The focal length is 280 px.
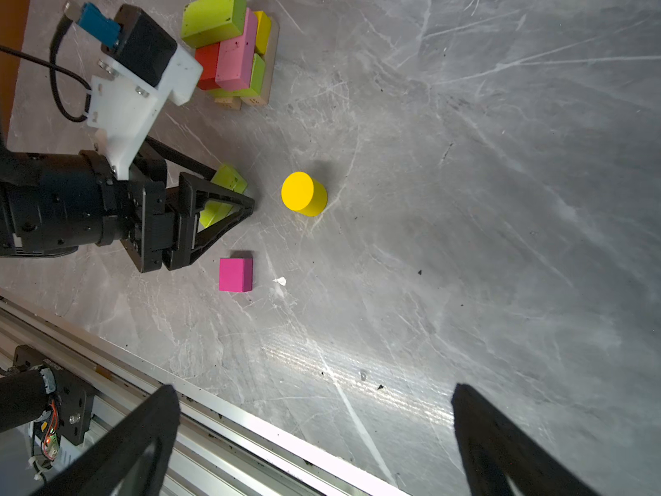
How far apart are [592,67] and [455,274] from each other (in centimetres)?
15.0

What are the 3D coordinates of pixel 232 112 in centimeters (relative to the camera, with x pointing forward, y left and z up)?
(29.1, 10.6, 13.7)

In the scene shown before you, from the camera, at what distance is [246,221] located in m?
0.277

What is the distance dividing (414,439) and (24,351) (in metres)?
0.568

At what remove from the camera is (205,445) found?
0.934 feet

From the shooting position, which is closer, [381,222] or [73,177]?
[73,177]

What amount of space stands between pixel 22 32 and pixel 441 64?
77.7 centimetres

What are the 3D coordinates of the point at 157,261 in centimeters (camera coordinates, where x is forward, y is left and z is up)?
(19.5, 12.6, -0.9)

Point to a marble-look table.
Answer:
[485, 215]

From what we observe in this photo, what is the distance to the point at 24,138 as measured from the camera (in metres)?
0.462

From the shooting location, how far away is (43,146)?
433 mm

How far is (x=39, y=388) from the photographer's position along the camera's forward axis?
0.358 metres

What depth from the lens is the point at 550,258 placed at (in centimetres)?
18.9

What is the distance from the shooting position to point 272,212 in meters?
0.267

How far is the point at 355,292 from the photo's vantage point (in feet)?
0.767

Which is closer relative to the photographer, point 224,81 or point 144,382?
point 224,81

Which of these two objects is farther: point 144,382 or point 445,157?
point 144,382

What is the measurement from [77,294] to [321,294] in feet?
1.226
